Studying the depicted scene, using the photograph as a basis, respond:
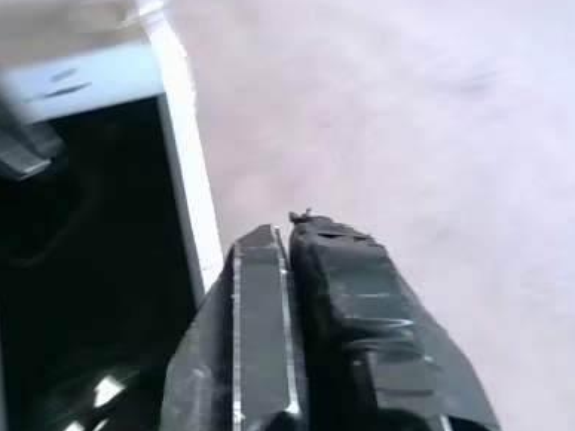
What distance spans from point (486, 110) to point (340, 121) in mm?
48

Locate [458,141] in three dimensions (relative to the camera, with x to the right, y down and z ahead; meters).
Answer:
(0.052, -0.023, 0.184)

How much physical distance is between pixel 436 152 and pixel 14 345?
129 millimetres

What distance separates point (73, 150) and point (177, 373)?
0.098 metres

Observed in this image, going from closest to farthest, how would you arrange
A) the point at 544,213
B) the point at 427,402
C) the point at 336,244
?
the point at 427,402 < the point at 336,244 < the point at 544,213

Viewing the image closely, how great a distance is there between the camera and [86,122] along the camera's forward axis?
0.491ft

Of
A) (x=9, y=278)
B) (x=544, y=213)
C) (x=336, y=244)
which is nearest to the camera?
(x=336, y=244)

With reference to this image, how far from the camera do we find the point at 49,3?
16.3 centimetres

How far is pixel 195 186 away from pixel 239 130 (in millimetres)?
23

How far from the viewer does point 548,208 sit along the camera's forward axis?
186mm

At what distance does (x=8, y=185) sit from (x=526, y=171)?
150 mm

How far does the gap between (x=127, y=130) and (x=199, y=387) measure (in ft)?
0.344

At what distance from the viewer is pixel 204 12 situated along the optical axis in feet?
0.575

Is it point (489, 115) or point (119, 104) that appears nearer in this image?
point (119, 104)

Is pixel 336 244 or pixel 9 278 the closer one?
pixel 336 244

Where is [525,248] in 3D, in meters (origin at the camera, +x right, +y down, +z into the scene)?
(0.070, 0.010, 0.181)

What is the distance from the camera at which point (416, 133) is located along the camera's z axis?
182 mm

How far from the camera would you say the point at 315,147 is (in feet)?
0.568

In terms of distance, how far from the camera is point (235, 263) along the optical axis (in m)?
0.078

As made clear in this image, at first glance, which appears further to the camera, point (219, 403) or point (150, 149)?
point (150, 149)

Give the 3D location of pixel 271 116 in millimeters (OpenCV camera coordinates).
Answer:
(-5, -29, 172)

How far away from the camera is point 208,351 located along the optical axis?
6.6 cm

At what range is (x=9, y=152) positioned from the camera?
131 mm
